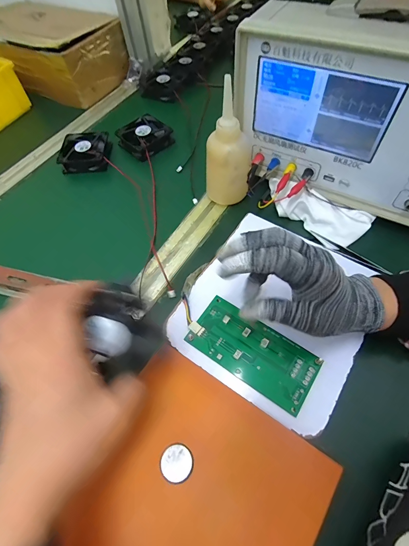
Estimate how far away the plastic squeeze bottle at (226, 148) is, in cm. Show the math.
Endpoints: (228, 74), (228, 205)
True size ≈ 17.6 cm
Size in the image = 205 − 74 = 131 px
Focal length ≈ 290 px
Distance from the camera = focal length × true size / size in the image = 290 × 17.6 / 131 = 39.0 cm
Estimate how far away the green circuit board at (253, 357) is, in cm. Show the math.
Endpoints: (202, 314), (310, 389)
True size ≈ 14.0 cm
Size in the image = √((310 − 202)² + (389 − 314)²) = 131 px
Distance from the camera = focal length × true size / size in the image = 290 × 14.0 / 131 = 31.0 cm
